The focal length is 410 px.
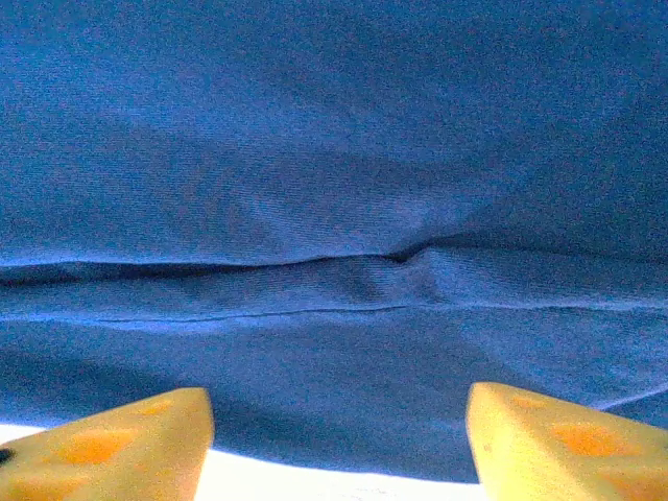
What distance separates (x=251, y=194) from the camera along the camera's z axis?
12.7cm

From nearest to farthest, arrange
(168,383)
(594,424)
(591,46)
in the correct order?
(594,424) < (591,46) < (168,383)

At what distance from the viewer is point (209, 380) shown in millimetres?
157

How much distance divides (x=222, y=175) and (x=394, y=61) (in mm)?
61

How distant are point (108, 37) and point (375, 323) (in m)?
0.116

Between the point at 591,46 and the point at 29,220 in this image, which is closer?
the point at 591,46

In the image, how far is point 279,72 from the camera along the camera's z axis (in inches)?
4.32

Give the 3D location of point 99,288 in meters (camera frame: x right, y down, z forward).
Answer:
(-0.083, 0.013, 0.142)

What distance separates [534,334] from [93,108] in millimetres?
151

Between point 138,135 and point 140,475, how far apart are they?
0.099 m

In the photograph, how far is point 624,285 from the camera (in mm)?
107

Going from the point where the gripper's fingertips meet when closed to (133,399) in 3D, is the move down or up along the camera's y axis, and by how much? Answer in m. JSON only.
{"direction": "down", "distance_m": 0.024}

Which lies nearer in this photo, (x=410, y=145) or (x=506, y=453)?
(x=506, y=453)

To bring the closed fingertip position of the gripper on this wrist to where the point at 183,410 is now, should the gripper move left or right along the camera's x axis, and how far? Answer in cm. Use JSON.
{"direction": "left", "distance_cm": 3.2}

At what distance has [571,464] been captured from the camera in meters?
0.059

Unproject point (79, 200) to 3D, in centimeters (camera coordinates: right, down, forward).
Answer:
(-8.5, -1.7, 13.5)

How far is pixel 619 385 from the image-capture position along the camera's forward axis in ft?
0.391

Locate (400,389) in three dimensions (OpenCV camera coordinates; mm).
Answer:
(23, 49, 142)

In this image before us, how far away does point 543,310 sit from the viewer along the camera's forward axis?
4.72 inches

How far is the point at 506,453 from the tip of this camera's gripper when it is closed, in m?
0.036

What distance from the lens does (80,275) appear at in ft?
0.480

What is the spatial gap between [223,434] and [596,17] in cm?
17.4

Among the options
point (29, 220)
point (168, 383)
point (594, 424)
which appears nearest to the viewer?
point (594, 424)

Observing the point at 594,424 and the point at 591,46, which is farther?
the point at 591,46

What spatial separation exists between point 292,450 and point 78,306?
9.5cm

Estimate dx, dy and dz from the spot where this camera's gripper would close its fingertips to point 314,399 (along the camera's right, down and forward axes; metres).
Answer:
(-0.009, 0.020, 0.058)

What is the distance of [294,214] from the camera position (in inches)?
4.97
